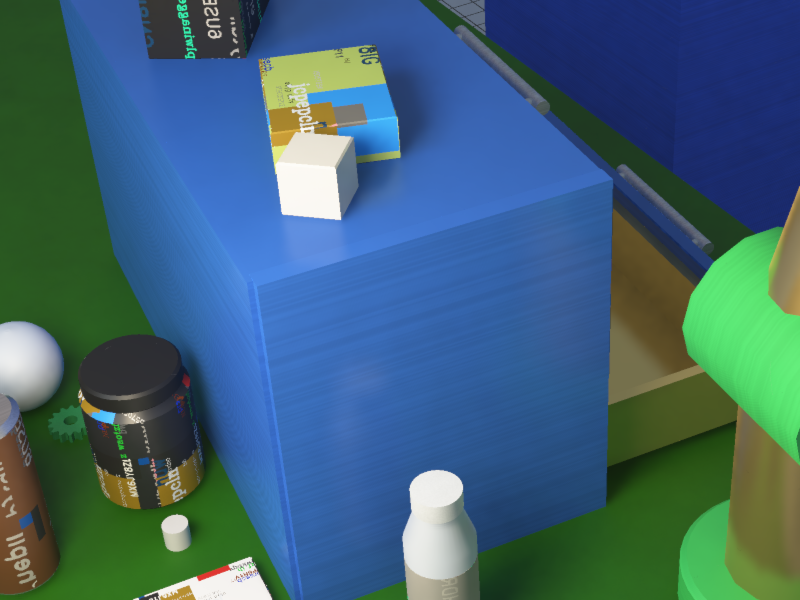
I need to know which is nearer the camera, the gear at (63,426) or point (461,486). Reply in plain English.
Point (461,486) sits closer.
please estimate depth for the bottle at (440,541)
(in inches) Roughly is fine. Reply in plain English.
34 inches, roughly.
Which has more distance from the camera: point (360,355) or the ball at (29,364)? Reply in plain English.
The ball at (29,364) is further.
The cap at (176,533) — depth? (in inches) Roughly is fine. Reply in plain English.
Roughly 39 inches from the viewpoint.
Where along the depth axis is point (271,426), counting from the camera? (in inches) Roughly is fine. Reply in plain English.
34 inches.
If you stretched a string from the ball at (29,364) straight to the gear at (63,426), how long would it be? (in inches) Roughly is fine. Reply in plain English.
Best guess: 2 inches.
Between point (383,482) and point (71,83), which is at greater depth? Reply in plain English.
Point (71,83) lies farther out.
